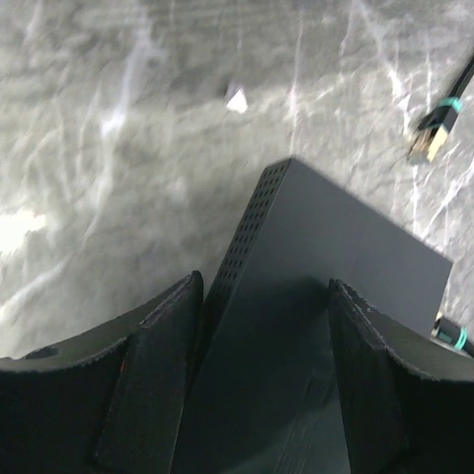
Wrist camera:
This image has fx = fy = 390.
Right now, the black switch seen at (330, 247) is three centimetres from the gripper tips.
